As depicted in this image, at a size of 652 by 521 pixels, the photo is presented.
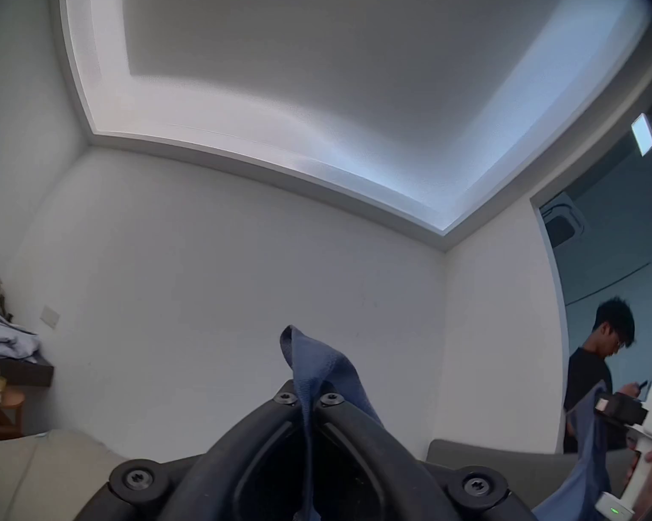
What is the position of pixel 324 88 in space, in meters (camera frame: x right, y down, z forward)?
(0.002, -1.006, 1.191)

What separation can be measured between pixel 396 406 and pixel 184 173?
2.05 m

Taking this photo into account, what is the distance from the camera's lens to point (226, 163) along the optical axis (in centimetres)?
150.2

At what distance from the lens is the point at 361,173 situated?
1.71 metres

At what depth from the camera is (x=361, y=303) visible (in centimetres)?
142.5

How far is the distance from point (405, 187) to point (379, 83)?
82.2cm

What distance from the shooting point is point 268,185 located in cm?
161.6

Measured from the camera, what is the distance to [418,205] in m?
1.81

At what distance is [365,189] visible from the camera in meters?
1.70

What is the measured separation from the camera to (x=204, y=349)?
3.460ft

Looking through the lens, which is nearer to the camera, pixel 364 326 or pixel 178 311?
pixel 178 311

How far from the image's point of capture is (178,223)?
1298 mm

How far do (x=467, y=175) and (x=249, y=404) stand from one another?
6.494ft

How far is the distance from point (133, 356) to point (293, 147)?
1.65 metres

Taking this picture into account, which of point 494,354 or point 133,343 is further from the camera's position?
point 494,354

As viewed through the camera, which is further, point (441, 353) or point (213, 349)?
point (441, 353)

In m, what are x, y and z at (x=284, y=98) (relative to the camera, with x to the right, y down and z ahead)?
(-0.238, -1.010, 1.277)

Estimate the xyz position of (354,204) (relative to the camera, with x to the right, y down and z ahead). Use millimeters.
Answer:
(197, -387, 1642)

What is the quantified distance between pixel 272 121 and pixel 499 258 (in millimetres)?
1697

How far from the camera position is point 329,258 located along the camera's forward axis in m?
1.50

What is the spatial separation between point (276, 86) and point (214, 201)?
2.713 feet
